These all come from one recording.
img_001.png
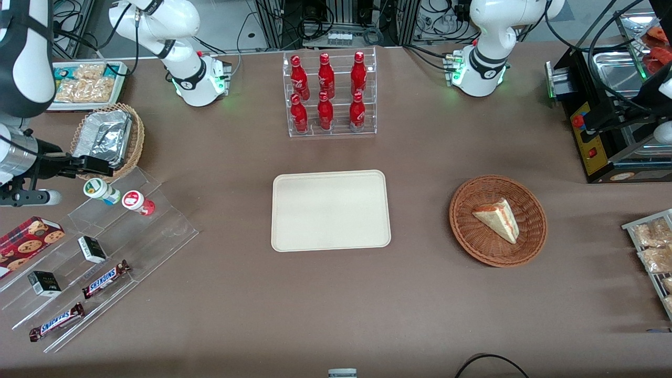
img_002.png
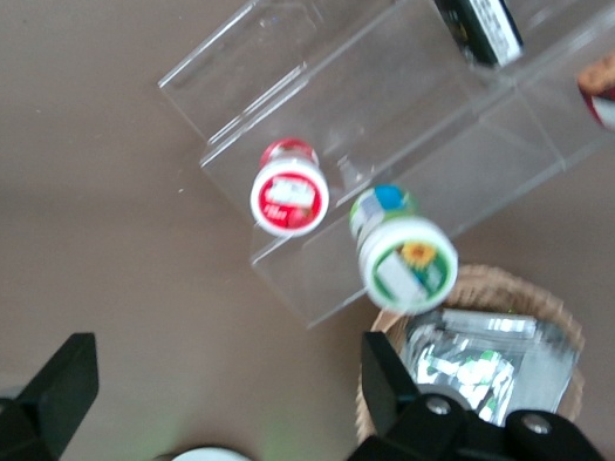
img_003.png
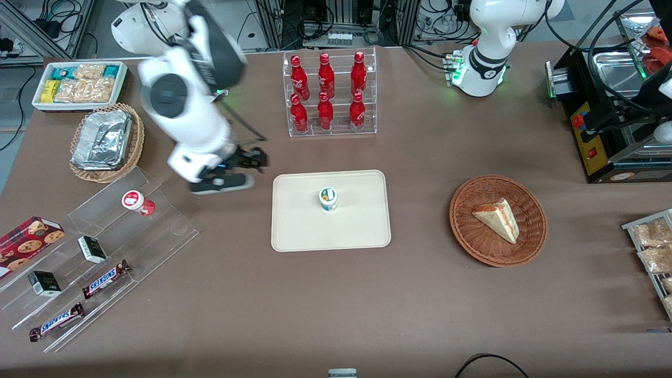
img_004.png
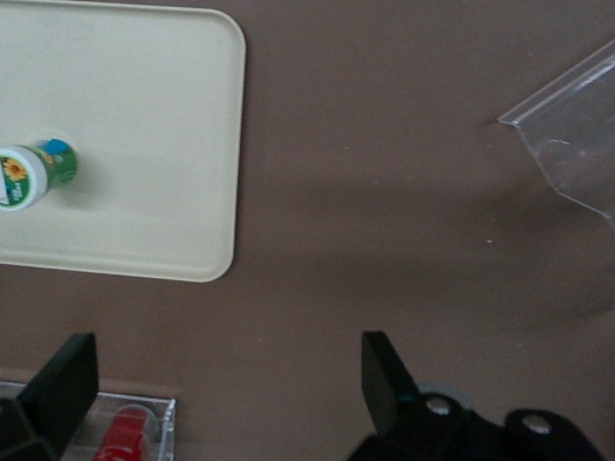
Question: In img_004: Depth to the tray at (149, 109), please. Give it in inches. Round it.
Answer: 17 inches, roughly.

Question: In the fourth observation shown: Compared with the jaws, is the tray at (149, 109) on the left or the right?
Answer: Left, I think.

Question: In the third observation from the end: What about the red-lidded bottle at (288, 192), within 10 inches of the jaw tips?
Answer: yes

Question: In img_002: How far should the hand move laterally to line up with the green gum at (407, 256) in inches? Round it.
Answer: Just about 4 inches right.

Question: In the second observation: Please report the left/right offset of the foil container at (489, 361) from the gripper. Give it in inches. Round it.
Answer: Best guess: 10 inches right.

